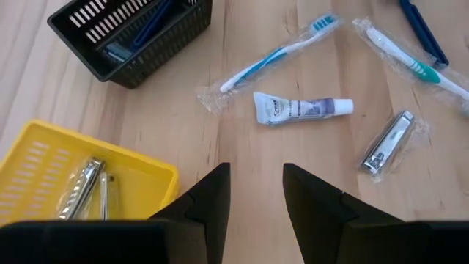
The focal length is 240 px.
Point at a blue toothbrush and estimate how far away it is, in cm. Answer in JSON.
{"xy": [327, 22], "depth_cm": 27.5}
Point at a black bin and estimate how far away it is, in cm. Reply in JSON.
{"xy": [95, 24], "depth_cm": 28.1}
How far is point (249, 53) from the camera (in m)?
0.282
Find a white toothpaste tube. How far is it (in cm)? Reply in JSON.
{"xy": [279, 111], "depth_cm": 24.2}
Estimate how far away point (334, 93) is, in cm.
25.9
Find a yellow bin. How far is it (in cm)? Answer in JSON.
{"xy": [51, 149], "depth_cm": 23.2}
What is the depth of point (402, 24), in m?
0.279
